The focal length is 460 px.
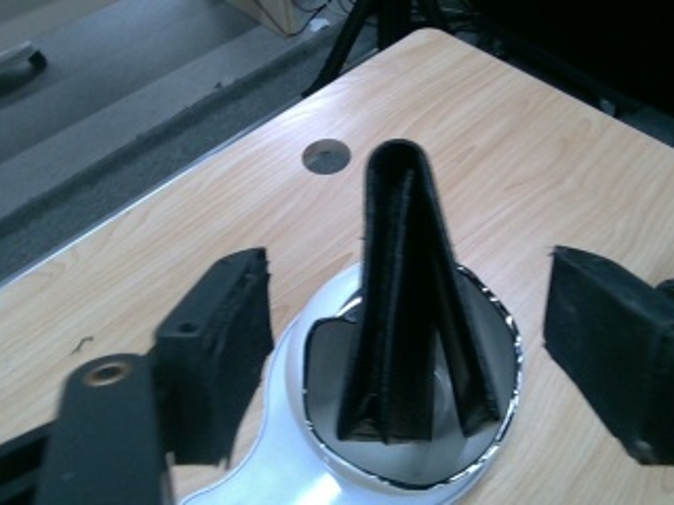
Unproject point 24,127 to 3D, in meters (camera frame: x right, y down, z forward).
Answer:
(-0.966, -0.389, 1.458)

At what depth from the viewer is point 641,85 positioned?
122.4cm

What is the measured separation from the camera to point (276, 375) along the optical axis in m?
0.33

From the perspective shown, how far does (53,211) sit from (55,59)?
72.3cm

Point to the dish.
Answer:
(304,442)

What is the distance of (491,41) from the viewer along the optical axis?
147.4 cm

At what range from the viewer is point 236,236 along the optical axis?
41.7 centimetres

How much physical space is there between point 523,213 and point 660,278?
121 mm

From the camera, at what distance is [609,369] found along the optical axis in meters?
0.08

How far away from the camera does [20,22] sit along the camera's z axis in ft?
3.60

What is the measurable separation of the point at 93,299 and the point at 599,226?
44.0 cm

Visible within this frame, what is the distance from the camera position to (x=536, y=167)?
43.5 cm

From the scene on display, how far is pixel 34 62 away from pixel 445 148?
69.24 inches

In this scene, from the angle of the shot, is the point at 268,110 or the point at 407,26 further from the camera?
the point at 268,110

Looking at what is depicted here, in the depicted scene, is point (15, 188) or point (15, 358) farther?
point (15, 188)

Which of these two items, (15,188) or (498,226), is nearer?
(498,226)

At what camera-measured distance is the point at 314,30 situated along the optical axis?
164.4 centimetres

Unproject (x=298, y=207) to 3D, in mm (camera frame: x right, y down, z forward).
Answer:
(-36, -42, 430)
